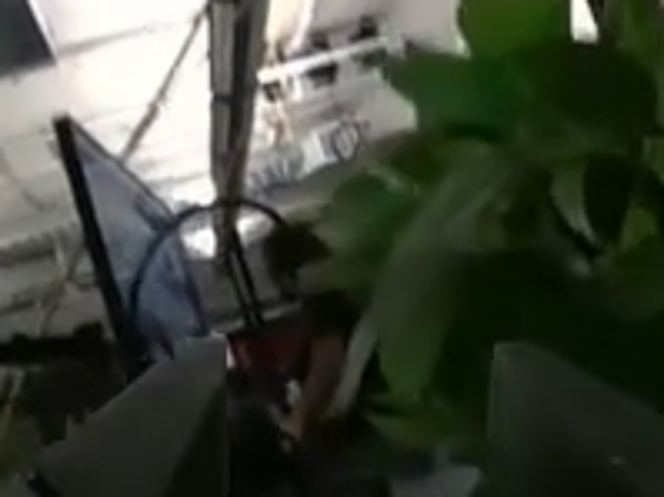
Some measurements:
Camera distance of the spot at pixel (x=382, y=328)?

21.1 centimeters

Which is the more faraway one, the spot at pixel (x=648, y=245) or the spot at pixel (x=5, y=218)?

the spot at pixel (x=5, y=218)

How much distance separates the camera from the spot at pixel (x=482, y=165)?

20.1 centimeters

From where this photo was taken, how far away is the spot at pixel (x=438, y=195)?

20.9 centimeters

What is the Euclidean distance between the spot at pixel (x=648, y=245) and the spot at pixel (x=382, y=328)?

5.3 centimeters

